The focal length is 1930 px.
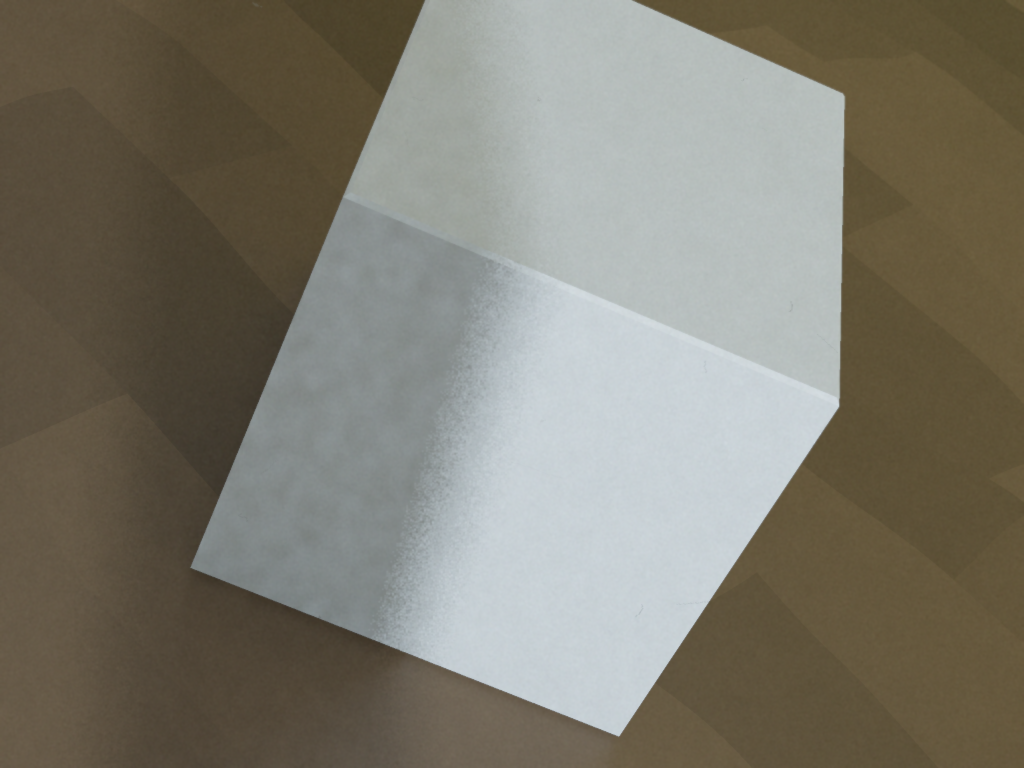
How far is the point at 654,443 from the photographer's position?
31.3cm

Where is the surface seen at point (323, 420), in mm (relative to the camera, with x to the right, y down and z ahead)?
(-31, 6, 320)

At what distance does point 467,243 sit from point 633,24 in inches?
3.70

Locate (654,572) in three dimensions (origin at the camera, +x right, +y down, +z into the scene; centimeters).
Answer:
(2.4, 3.2, 32.9)

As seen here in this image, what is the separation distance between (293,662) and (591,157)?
10.2cm

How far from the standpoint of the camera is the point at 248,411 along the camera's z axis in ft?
1.254

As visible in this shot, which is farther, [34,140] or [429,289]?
[34,140]

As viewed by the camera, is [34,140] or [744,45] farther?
[744,45]

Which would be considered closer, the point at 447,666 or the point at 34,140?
the point at 447,666

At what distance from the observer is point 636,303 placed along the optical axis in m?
0.301

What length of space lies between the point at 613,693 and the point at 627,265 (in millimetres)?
85

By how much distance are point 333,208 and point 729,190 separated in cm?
13.2

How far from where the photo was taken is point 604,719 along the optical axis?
352mm

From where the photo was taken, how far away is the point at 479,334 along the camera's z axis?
305mm

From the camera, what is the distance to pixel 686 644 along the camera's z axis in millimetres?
381

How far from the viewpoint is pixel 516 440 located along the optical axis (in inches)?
12.46

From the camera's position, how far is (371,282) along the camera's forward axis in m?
0.302
